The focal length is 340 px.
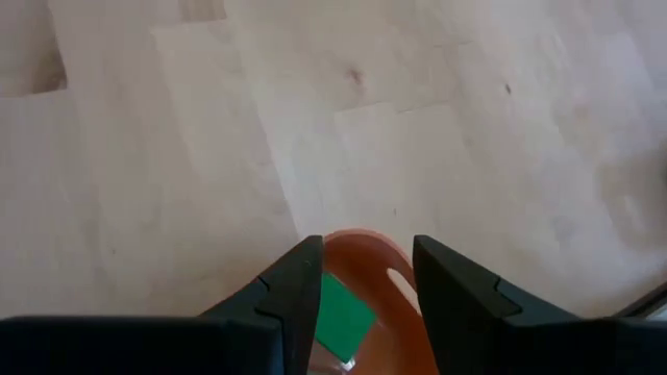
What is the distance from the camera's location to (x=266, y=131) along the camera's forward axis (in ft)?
0.677

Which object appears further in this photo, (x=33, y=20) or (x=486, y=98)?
(x=486, y=98)

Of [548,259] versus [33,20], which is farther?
[548,259]

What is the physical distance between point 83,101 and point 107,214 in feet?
0.209

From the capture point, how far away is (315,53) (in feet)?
0.746

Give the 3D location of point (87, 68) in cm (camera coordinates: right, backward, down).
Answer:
(-13.8, -18.5, -6.7)

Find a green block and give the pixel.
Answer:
[339,317]

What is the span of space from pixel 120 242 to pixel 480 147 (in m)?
0.240

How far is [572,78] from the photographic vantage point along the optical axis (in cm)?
29.5

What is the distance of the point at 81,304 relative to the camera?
162mm

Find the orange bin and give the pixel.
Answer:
(367,253)

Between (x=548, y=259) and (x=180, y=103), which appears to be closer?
(x=180, y=103)

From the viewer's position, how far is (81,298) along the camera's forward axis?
0.533 ft

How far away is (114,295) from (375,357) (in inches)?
5.64

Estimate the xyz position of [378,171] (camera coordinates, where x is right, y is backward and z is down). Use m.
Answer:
(0.028, -0.222, -0.011)

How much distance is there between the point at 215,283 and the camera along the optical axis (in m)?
0.181

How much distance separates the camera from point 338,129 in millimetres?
220

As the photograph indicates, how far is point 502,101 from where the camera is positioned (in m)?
0.266

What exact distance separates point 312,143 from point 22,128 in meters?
0.151
